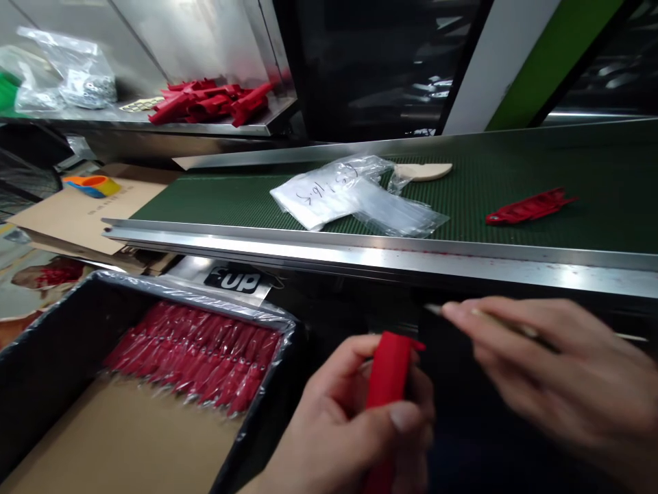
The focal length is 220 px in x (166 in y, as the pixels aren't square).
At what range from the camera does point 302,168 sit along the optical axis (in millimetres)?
528

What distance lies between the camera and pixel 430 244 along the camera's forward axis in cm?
29.3

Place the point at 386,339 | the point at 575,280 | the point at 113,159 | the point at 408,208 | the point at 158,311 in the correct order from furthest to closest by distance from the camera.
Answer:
the point at 113,159, the point at 158,311, the point at 408,208, the point at 575,280, the point at 386,339

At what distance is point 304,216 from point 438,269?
24.3 centimetres

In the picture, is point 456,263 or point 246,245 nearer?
point 456,263

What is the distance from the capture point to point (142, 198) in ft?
2.490

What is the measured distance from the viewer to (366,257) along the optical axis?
1.029 ft

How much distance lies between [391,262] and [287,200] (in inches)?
10.19

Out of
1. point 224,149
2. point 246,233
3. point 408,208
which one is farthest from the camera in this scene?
point 224,149

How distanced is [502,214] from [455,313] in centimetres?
24.4

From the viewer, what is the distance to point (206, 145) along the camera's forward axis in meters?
0.733

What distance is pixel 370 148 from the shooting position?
47.9 centimetres

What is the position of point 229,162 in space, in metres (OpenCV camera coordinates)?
(-0.288, -0.327, 0.646)

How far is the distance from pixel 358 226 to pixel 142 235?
48.4cm

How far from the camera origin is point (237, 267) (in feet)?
2.176

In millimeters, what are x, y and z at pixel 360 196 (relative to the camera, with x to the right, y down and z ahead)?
(56, -119, 389)

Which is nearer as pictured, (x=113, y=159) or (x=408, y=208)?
(x=408, y=208)

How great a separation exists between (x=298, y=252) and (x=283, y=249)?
1.19 inches

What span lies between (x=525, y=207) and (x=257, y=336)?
0.631 m

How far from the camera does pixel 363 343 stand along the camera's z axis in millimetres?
143

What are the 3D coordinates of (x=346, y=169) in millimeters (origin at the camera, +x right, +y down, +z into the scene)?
(34, -200, 426)

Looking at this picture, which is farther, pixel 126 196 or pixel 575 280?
pixel 126 196

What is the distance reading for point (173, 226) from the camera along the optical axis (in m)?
0.460
